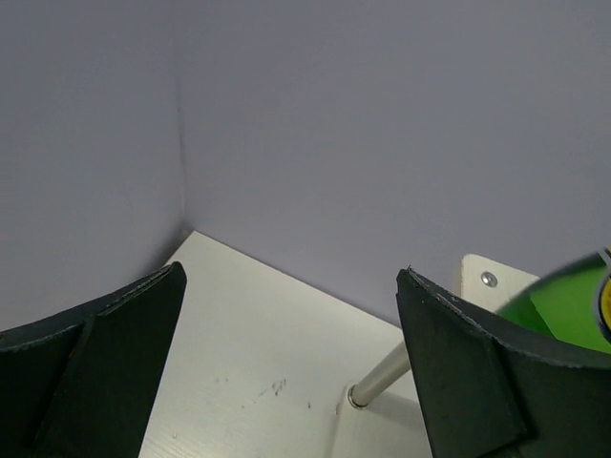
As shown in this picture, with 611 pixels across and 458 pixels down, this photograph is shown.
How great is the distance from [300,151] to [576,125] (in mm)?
276

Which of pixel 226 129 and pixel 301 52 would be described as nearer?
pixel 301 52

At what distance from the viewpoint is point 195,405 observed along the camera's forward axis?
481 millimetres

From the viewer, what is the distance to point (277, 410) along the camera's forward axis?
497 mm

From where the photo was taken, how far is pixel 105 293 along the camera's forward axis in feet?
1.625

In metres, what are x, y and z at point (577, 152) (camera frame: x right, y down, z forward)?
(0.248, -0.072, 0.336)

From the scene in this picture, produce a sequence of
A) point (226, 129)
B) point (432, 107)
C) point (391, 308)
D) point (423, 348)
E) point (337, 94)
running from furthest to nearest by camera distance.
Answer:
1. point (391, 308)
2. point (226, 129)
3. point (337, 94)
4. point (432, 107)
5. point (423, 348)

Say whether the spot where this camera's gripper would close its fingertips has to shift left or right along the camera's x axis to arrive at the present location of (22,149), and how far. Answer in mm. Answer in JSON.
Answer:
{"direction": "left", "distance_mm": 213}

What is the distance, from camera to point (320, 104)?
401mm

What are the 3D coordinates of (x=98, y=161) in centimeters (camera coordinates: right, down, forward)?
(-20.9, -7.1, 37.7)

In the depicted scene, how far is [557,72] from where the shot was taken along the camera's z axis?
0.301m

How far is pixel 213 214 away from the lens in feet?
1.972

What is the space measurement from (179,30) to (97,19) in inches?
4.43

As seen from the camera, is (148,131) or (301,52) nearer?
(301,52)

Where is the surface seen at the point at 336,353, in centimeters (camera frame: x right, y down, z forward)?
(4.9, 18.4, 56.4)

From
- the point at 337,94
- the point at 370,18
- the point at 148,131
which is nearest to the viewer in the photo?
the point at 370,18

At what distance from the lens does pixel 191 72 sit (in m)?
0.434

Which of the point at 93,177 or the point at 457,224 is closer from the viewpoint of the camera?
the point at 93,177

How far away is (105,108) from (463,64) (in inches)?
13.02

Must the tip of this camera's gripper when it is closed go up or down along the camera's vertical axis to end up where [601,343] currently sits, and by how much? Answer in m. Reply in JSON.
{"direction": "down", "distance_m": 0.019}

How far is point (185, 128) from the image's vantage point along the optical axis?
49.7 cm

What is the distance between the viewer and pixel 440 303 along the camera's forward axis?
0.105 m

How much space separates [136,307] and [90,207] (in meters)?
0.340

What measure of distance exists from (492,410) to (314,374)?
19.41 inches

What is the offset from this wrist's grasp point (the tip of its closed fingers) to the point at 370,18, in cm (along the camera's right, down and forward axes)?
(6.5, -20.5, 17.6)

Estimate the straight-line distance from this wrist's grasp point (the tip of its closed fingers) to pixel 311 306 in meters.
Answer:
0.467
